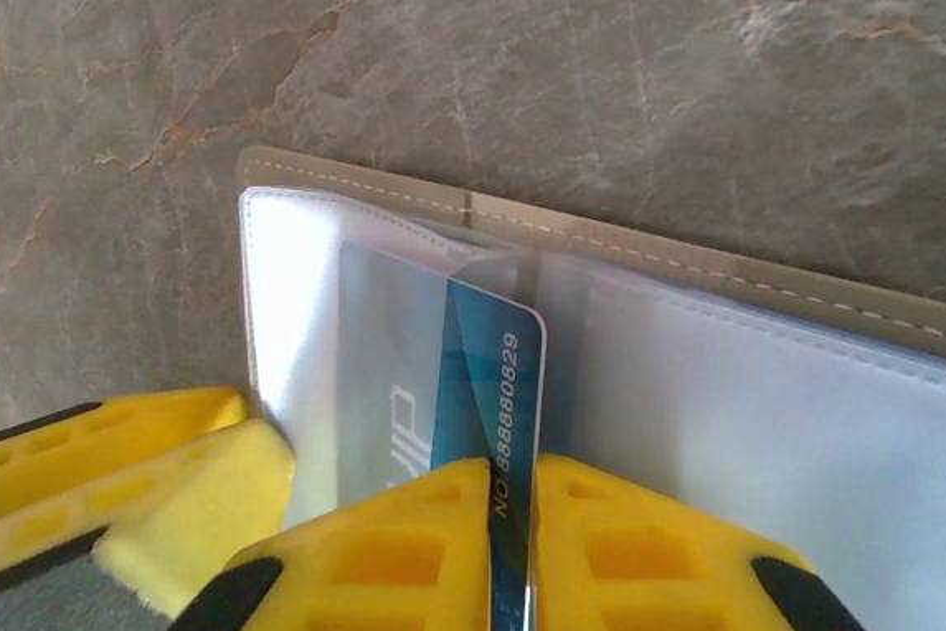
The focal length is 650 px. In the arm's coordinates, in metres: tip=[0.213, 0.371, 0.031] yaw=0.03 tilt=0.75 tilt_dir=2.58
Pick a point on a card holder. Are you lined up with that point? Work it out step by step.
Card holder: at (723, 281)
Where the gripper would land if lowered straight down: (517, 488)
Gap right in the picture ≈ 0.025 m
Gap up in the picture ≈ 0.030 m
Picture right, in the arm's axes = (cos(yaw), sin(yaw)) = (cos(0.03), sin(0.03)) = (1.000, 0.030)
Picture up, in the arm's axes = (-sin(yaw), cos(yaw)) = (-0.030, 1.000)
Move = gap right · picture right + gap up · picture up = 0.025 · (1.000, 0.030) + 0.030 · (-0.030, 1.000) = (0.024, 0.031) m
New position = tip + move = (0.213, 0.371) + (0.024, 0.031) = (0.237, 0.402) m
Distance to move = √(0.024² + 0.031²) = 0.039 m
Lined up (within 0.02 m)? 0.039 ≥ 0.02, so no
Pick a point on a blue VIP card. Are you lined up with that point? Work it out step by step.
Blue VIP card: at (496, 369)
Where the gripper would land if lowered straight down: (517, 488)
Gap right in the picture ≈ -0.001 m
Gap up in the picture ≈ 0.018 m
Picture right, in the arm's axes = (cos(yaw), sin(yaw)) = (cos(0.03), sin(0.03)) = (1.000, 0.030)
Picture up, in the arm's axes = (-sin(yaw), cos(yaw)) = (-0.030, 1.000)
Move = gap right · picture right + gap up · picture up = -0.001 · (1.000, 0.030) + 0.018 · (-0.030, 1.000) = (-0.002, 0.018) m
New position = tip + move = (0.213, 0.371) + (-0.002, 0.018) = (0.211, 0.389) m
Distance to move = √((-0.002)² + 0.018²) = 0.018 m
Lined up (within 0.02 m)? 0.018 < 0.02, so yes
